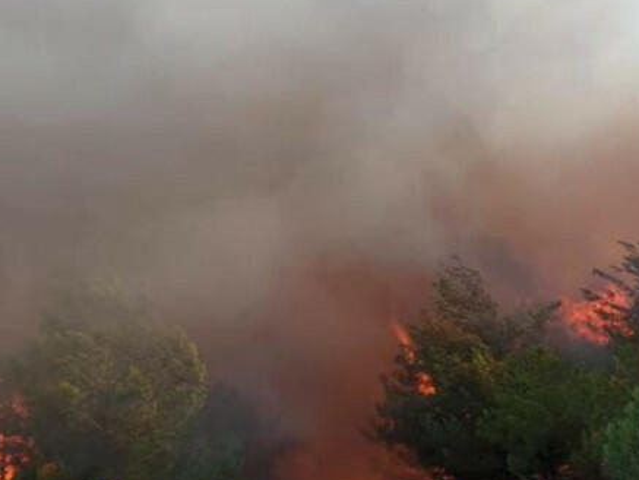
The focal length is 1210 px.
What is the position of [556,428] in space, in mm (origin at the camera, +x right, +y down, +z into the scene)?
(12250, 9760, 62566)

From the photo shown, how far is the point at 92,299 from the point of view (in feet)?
259

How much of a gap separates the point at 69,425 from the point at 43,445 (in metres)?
4.76

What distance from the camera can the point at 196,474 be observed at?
74.5 metres

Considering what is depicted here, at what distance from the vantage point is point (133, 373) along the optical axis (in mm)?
76146

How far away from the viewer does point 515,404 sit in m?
65.6

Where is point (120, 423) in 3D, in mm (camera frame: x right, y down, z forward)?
(-11300, 10620, 75046)

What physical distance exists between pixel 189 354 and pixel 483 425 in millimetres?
19226

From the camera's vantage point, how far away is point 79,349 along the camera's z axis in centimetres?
7711

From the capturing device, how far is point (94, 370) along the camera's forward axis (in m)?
76.0

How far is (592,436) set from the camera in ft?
181

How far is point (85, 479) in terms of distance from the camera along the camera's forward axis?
241ft

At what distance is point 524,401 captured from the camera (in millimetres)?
64588

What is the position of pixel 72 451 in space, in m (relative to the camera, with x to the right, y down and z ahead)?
(-14.00, 12.16, 75.24)
